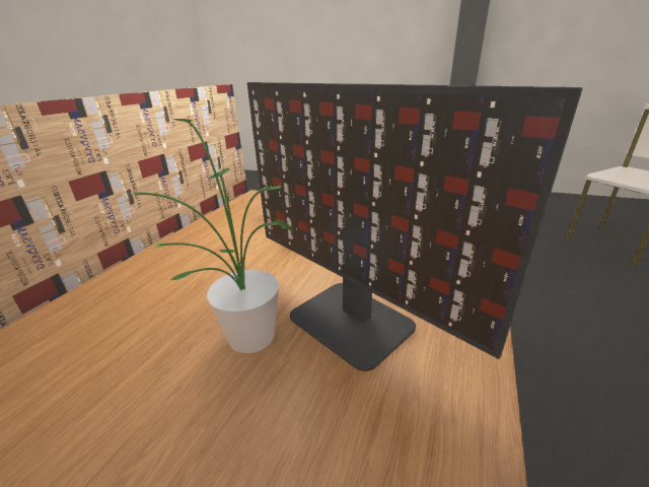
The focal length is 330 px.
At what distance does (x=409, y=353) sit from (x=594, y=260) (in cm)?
211.6

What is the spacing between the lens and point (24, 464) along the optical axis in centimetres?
45.3

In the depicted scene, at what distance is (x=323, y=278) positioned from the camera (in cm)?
82.9

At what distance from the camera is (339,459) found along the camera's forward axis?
0.447m

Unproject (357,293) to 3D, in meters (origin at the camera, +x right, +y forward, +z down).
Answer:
(0.064, 0.647, 0.097)

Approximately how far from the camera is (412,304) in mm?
539

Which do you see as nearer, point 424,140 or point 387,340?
point 424,140

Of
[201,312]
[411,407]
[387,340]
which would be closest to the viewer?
[411,407]

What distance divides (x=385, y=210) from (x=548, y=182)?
0.216 meters

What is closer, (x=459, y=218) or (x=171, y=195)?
(x=459, y=218)

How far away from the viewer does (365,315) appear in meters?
0.662

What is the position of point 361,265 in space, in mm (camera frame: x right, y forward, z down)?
(66, 595, 39)

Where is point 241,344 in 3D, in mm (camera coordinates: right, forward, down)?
(-149, 602, 182)

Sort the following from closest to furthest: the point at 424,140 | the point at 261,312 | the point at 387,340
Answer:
the point at 424,140 < the point at 261,312 < the point at 387,340

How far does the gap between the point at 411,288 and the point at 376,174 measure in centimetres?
18.7

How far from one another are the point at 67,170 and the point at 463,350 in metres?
0.956

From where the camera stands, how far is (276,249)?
970 mm

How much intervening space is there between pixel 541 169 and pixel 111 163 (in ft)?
3.173

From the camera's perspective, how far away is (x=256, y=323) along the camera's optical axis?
57.6 cm

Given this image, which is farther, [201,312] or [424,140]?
[201,312]

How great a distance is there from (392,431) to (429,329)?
0.235 metres

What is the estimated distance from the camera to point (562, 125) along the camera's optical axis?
12.56 inches

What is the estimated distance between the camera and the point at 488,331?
0.455m
